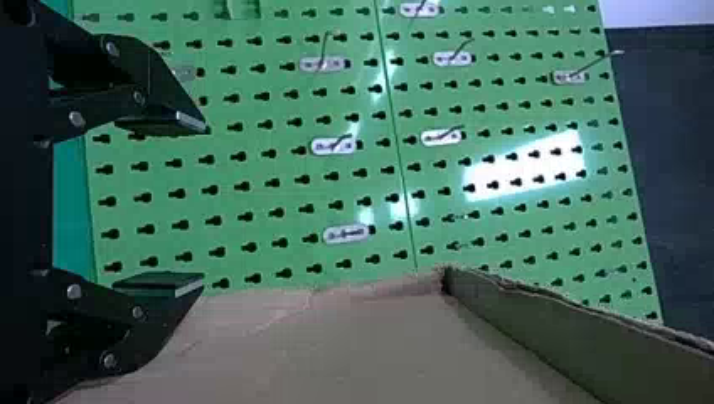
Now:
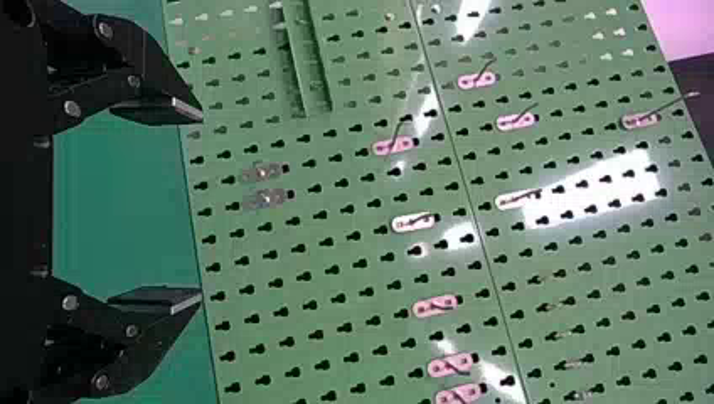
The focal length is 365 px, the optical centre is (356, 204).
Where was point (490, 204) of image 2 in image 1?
[416, 138]
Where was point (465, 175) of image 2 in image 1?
[394, 106]
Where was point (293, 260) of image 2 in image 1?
[200, 171]
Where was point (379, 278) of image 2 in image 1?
[292, 200]
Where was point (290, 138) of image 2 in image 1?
[210, 40]
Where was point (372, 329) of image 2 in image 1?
[279, 252]
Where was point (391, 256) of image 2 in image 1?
[306, 179]
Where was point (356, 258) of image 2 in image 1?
[269, 176]
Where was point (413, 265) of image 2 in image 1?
[329, 190]
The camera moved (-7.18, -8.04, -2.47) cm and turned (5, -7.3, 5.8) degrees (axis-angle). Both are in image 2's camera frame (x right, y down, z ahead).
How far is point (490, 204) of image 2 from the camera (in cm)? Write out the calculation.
Match in image 1: (416, 138)
Lens distortion: small
Without the rotation = (416, 138) rotated by (-5, 7.3, -5.8) degrees = (458, 161)
Parallax in y = 161 − 204 = -43 px
Pixels from centre = 161 − 204 = -43 px
Depth = (focal length × move down − pixels from centre × move ahead) / parallax = (365 × (-8.04) − (-43) × (-2.47)) / (-43) = (-2934.6 − 106.21) / (-43) = -3040.81 / (-43) = 70.7 cm
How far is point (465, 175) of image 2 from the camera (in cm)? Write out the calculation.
Match in image 1: (394, 106)
Lens distortion: small
Without the rotation = (394, 106) rotated by (-5, 7.3, -5.8) degrees = (432, 132)
Parallax in y = 132 − 175 = -43 px
Pixels from centre = 132 − 204 = -72 px
Depth = (focal length × move down − pixels from centre × move ahead) / parallax = (365 × (-8.04) − (-72) × (-2.47)) / (-43) = (-2934.6 − 177.84) / (-43) = -3112.44 / (-43) = 72.4 cm
